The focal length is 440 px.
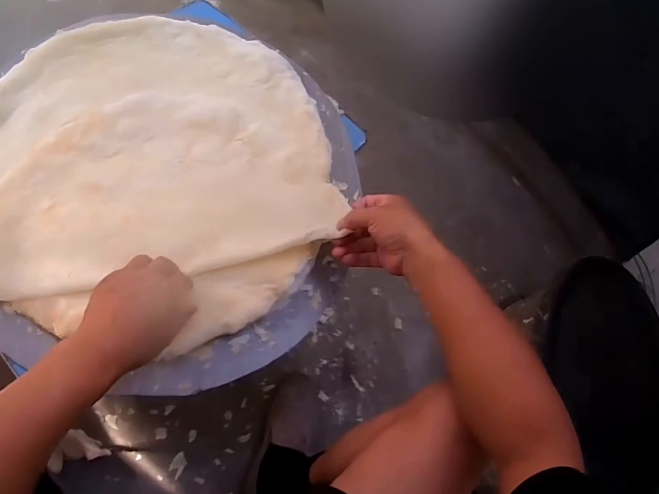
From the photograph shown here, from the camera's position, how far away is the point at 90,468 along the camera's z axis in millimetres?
602

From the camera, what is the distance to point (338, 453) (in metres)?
0.53

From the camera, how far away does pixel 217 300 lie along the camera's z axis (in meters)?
0.47

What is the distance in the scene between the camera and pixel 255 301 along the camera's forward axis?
496 millimetres

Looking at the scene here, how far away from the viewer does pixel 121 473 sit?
63.5 centimetres

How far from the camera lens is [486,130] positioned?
1.31m

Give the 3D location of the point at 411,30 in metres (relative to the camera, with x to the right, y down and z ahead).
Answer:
(0.308, -0.683, 1.306)

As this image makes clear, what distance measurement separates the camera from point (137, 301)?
36.6cm

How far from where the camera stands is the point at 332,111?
69.1 cm

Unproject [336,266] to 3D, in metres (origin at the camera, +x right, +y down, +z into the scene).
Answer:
(0.010, 0.026, 0.586)

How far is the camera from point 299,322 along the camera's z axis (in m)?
0.55

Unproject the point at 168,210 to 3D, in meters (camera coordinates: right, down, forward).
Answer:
(-0.193, -0.044, 0.505)
